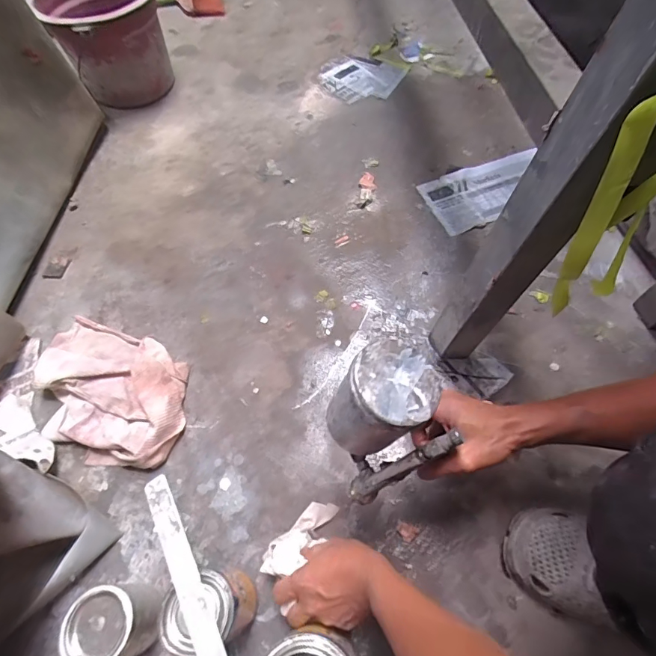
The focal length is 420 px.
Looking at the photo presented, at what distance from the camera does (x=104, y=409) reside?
0.67m

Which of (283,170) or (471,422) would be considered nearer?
(471,422)

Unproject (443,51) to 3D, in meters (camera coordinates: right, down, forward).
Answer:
(0.323, -0.774, 1.130)

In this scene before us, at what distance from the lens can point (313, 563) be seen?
49.3cm

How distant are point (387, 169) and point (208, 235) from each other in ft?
1.37

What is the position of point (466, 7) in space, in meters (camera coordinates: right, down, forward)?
(0.195, -0.451, 0.563)

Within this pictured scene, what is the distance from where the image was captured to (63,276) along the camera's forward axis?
2.692ft

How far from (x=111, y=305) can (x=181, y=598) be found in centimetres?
53.1

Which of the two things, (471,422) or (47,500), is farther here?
(47,500)

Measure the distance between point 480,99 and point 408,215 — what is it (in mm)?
430

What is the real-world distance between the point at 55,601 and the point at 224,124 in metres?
0.98

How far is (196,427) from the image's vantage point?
2.172ft

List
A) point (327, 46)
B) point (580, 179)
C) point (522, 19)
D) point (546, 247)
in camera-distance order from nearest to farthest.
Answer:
point (580, 179) < point (546, 247) < point (522, 19) < point (327, 46)

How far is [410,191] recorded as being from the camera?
0.89m

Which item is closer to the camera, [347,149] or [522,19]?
[522,19]

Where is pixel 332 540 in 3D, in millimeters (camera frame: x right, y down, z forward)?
(6, 245, 505)

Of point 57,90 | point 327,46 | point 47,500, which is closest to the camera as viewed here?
point 47,500

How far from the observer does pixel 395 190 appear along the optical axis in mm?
892

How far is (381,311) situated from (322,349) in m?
0.12

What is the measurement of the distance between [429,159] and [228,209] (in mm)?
457

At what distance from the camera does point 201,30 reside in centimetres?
130.3

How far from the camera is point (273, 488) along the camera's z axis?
0.62m

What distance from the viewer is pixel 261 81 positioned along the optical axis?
1107mm
